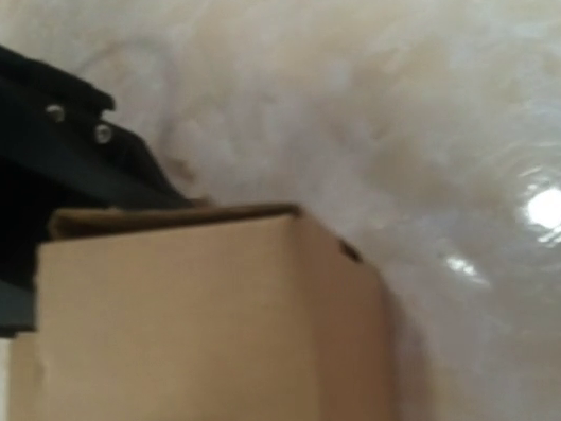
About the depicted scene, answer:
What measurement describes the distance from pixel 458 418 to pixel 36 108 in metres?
0.167

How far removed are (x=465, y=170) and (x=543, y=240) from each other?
0.124ft

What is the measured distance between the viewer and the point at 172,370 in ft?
0.336

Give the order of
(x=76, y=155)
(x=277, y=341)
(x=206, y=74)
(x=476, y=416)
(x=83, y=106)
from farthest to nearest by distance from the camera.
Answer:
1. (x=206, y=74)
2. (x=83, y=106)
3. (x=476, y=416)
4. (x=76, y=155)
5. (x=277, y=341)

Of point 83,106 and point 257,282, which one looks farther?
point 83,106

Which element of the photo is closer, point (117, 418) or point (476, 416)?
point (117, 418)

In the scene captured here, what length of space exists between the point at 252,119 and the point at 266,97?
1.2 cm

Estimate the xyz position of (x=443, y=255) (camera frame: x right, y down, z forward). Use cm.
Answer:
(5.8, 1.6, 18.9)

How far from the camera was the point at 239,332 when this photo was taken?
0.328 feet

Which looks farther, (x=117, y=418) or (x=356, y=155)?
(x=356, y=155)

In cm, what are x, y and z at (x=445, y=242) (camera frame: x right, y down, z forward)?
(5.9, 1.1, 19.0)

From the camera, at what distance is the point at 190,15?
0.278m

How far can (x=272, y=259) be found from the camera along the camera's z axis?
10.0 centimetres

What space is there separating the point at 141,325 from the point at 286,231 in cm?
3.5

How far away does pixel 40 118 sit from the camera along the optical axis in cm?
14.2

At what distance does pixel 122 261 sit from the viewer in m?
0.110

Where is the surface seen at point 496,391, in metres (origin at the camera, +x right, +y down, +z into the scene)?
(0.073, 0.061, 0.170)

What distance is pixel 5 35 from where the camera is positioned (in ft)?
1.225

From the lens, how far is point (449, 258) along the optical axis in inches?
7.40

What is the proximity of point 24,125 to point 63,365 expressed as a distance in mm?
70

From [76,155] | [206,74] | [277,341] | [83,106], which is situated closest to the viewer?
[277,341]

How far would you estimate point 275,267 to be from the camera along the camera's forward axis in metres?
0.100
